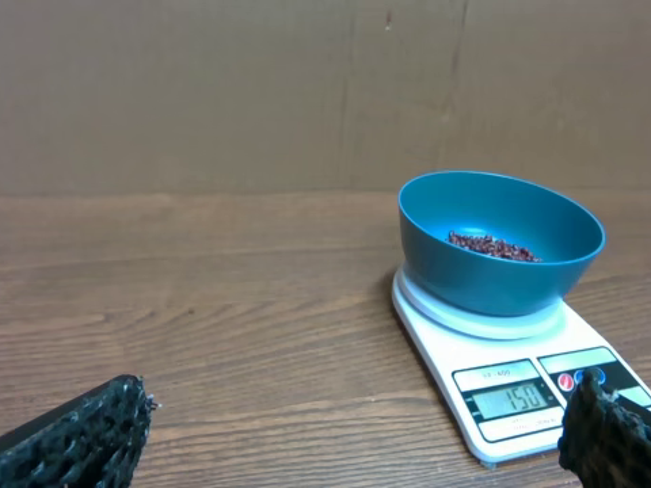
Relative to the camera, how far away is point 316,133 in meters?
0.594

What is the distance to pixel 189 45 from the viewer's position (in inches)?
20.39

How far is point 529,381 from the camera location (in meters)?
0.302

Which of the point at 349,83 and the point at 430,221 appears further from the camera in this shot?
the point at 349,83

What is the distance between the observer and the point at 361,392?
0.315 metres

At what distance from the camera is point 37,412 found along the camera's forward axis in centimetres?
29.4

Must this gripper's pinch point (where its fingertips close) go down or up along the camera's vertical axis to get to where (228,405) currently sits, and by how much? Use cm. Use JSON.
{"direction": "down", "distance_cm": 7.5}

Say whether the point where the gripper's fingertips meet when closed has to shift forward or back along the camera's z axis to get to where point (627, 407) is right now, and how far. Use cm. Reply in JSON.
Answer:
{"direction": "back", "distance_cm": 2.2}

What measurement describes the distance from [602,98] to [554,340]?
1.604ft

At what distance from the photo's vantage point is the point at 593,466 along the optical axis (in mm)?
81

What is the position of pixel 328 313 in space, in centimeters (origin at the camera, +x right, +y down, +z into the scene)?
(0.4, 6.2, 39.1)

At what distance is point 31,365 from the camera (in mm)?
328

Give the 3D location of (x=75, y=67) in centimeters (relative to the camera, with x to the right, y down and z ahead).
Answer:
(-27.7, -19.7, 51.2)

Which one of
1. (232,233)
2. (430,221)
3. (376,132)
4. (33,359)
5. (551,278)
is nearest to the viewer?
(551,278)

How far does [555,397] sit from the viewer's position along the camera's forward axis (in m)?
0.293

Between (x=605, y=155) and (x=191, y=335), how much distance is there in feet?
2.271

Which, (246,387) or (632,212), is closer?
(246,387)

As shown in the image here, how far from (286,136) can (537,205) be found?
0.330 m

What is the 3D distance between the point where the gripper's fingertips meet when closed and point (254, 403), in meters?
0.230

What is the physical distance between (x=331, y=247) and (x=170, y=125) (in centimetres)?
25.7

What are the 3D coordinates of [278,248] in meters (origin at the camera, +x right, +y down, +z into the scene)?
(-0.049, 0.005, 0.483)

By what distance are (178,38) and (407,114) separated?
0.298 meters

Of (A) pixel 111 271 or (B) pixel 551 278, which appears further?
(A) pixel 111 271

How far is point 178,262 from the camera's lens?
45.2cm

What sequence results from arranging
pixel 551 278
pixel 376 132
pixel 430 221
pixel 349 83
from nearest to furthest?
pixel 551 278
pixel 430 221
pixel 349 83
pixel 376 132

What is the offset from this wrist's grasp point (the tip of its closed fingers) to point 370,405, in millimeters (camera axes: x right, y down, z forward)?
(25, 79, 210)

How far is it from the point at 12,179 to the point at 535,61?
0.693m
